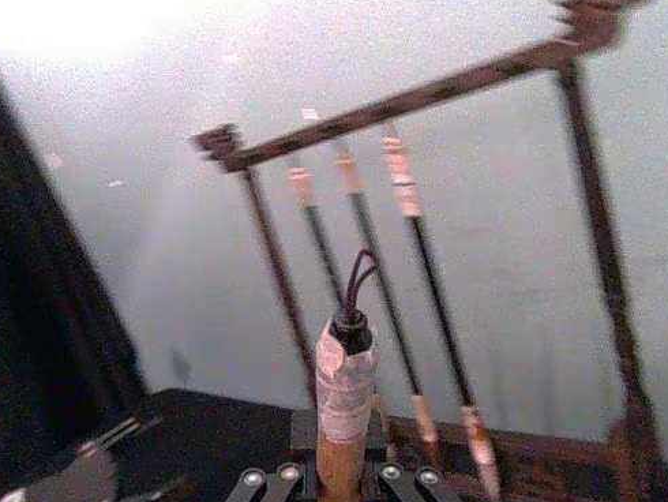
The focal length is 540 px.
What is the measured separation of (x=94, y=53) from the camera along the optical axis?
0.727 metres

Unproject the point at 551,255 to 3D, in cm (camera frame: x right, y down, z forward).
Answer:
(17.1, 0.4, 42.8)

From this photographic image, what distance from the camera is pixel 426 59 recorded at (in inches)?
17.00

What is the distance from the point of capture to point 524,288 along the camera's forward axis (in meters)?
0.455

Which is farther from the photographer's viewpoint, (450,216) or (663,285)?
(450,216)

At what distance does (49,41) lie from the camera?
0.791 metres

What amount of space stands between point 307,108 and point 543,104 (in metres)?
0.226

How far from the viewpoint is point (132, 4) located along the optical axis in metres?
0.634

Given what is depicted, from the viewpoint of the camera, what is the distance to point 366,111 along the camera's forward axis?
1.111 ft

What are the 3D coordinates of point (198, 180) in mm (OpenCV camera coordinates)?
(-175, -91, 686)

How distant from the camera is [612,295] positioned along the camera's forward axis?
0.954 ft

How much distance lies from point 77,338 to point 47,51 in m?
0.501

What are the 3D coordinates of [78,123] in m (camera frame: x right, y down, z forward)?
(-0.403, -0.201, 0.828)

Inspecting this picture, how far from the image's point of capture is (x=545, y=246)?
428 millimetres

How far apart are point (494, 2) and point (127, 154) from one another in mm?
567

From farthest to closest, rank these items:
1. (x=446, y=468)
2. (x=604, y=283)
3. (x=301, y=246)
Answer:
(x=301, y=246) → (x=446, y=468) → (x=604, y=283)

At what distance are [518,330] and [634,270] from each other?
0.112m

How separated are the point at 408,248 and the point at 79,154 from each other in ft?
2.038

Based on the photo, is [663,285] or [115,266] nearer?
[663,285]

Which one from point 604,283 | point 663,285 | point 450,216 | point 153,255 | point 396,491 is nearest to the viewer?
point 396,491

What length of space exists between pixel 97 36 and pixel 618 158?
651 millimetres

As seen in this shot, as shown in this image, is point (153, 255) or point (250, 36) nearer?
point (250, 36)

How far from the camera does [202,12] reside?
0.568 meters
